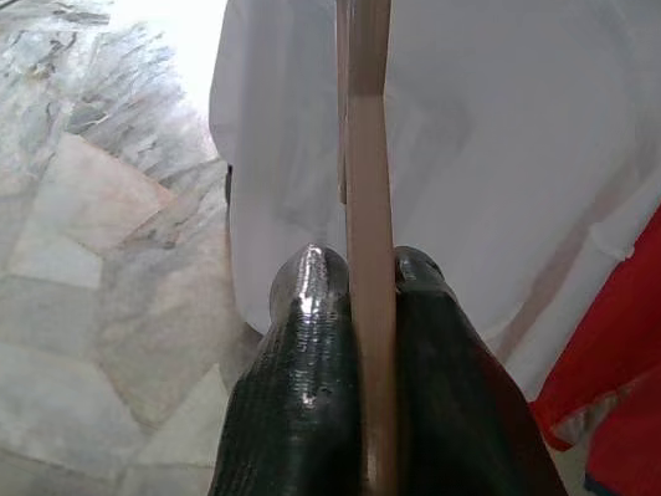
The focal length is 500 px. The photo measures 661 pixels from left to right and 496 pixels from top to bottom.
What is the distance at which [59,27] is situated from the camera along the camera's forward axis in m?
1.379

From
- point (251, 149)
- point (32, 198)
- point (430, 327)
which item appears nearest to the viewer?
point (430, 327)

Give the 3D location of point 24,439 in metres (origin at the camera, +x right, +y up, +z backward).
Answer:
(-0.447, -0.279, -0.728)

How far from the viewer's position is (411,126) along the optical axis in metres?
0.420

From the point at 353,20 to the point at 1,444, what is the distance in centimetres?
85.9

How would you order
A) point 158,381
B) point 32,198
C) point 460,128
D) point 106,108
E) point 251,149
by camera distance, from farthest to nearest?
point 106,108 → point 32,198 → point 158,381 → point 251,149 → point 460,128

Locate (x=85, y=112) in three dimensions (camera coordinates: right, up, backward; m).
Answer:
(-0.578, 0.319, -1.165)

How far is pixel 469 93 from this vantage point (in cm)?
36.8

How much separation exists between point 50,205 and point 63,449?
0.483 m

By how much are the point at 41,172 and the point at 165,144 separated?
0.854 feet

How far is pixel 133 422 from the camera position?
29.85 inches

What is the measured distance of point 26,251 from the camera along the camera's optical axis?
0.909 meters

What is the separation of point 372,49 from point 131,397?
0.808 metres

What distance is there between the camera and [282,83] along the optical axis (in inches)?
19.98

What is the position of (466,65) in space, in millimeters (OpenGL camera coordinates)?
(97, 131, -360)

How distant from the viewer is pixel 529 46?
12.42 inches

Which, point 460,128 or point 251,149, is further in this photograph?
point 251,149

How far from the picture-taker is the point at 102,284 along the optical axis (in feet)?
2.913

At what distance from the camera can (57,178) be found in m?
1.026

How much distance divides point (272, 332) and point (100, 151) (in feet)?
3.802

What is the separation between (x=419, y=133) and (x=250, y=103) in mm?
217

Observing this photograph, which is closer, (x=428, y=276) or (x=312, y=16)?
(x=428, y=276)
